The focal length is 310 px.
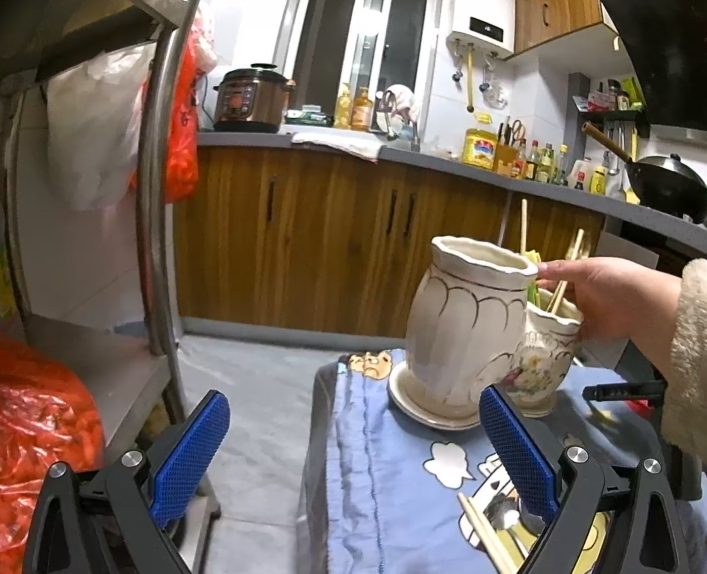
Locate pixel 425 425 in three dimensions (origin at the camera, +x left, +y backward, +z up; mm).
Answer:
(-62, -244, -118)

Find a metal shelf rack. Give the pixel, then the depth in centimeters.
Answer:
(153, 183), 27.2 centimeters

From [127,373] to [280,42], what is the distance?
5.863ft

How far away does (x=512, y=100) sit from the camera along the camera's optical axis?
1334 mm

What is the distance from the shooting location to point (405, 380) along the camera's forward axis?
0.27 meters

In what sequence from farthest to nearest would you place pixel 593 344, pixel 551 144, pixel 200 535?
pixel 551 144 → pixel 593 344 → pixel 200 535

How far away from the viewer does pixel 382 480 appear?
18.7 cm

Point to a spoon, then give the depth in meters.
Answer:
(507, 516), 0.158 meters

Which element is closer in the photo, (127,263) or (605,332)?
(605,332)

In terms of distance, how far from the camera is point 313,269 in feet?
3.56

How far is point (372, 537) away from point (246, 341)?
1.14m

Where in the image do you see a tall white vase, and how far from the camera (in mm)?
(462, 329), 200 mm

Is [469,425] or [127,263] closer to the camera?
[469,425]

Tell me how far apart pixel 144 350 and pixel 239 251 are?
2.440ft

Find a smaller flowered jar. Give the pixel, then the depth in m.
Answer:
(543, 370), 0.223 m

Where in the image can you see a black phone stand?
(623,390)

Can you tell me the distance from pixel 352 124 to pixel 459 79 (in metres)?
0.63

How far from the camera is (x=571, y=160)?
116.7 centimetres

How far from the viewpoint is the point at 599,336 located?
9.18 inches

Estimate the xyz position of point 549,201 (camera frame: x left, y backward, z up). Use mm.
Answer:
(-595, -790, 270)

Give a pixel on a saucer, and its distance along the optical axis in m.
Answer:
[406, 400], 0.250 m

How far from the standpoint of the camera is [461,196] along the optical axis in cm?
101.7

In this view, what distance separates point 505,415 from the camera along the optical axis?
0.09m
